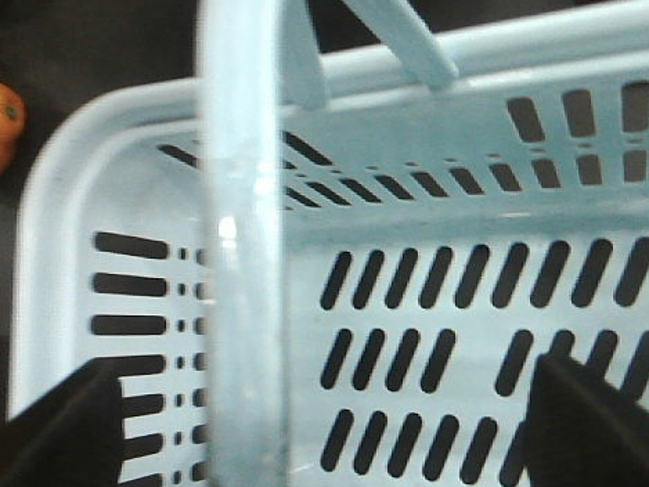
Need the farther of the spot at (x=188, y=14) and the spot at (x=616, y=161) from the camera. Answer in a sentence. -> It's the spot at (x=188, y=14).
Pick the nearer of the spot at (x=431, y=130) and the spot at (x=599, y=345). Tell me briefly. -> The spot at (x=431, y=130), it seems.
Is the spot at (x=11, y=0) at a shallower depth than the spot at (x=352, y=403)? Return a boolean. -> false
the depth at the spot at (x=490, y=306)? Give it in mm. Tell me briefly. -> Roughly 323 millimetres from the viewpoint.
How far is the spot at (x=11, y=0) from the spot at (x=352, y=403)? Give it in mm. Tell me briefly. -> About 379 millimetres, straight-line.
